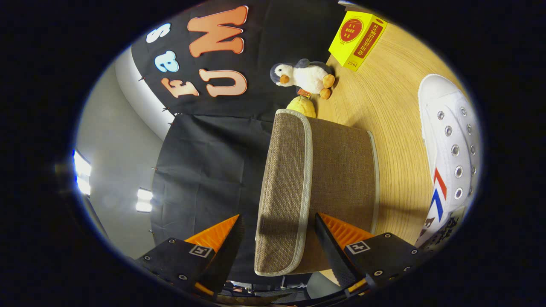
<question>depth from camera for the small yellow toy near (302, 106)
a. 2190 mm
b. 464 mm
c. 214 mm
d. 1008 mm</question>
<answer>b.</answer>
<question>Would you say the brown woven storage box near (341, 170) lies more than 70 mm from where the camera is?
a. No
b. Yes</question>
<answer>b.</answer>
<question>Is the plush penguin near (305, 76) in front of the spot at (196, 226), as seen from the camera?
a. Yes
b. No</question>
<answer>a.</answer>
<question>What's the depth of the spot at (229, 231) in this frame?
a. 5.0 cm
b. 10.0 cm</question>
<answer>b.</answer>
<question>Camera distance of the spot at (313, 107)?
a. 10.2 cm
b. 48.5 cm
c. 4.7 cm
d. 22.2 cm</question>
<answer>b.</answer>
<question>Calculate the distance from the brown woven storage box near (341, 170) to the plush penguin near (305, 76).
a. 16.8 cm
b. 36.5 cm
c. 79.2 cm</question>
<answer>b.</answer>
